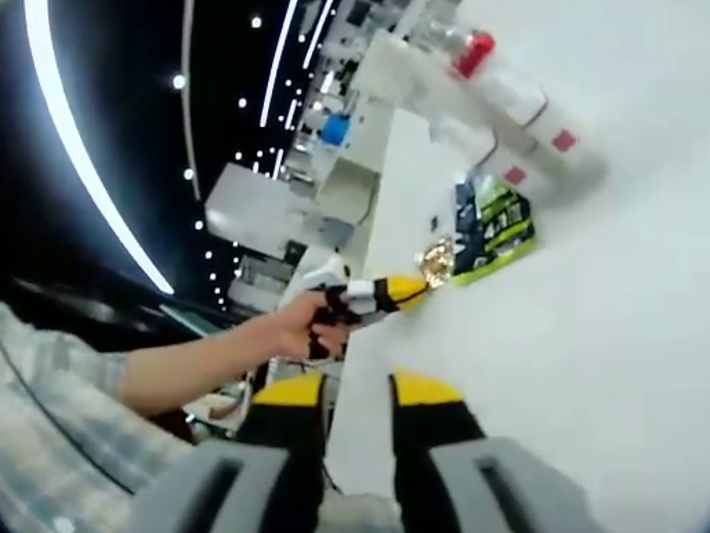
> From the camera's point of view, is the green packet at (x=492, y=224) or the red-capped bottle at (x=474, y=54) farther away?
green packet
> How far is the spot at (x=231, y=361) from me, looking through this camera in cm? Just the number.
32.2
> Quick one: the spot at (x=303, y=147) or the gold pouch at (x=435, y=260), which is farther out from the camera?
spot at (x=303, y=147)
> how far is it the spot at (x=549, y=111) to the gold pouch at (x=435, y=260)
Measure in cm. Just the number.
25.6
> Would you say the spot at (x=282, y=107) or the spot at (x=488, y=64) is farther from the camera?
spot at (x=282, y=107)
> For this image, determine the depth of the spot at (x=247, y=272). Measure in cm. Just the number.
510.8
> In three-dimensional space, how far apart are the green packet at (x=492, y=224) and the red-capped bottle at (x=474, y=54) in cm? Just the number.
17.4
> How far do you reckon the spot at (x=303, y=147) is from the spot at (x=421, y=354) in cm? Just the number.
522.5
